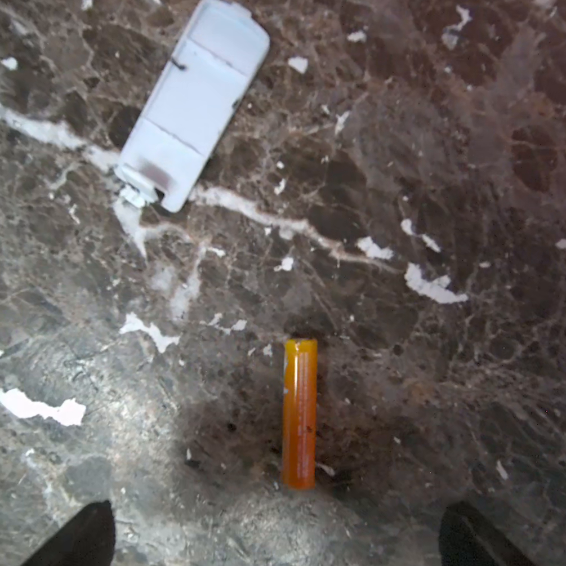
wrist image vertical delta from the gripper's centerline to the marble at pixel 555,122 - 3.3 inches up
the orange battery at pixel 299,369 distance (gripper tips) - 1.6 inches
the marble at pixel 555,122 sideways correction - 3.6 inches to the right
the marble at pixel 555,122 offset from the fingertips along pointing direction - 2.7 inches
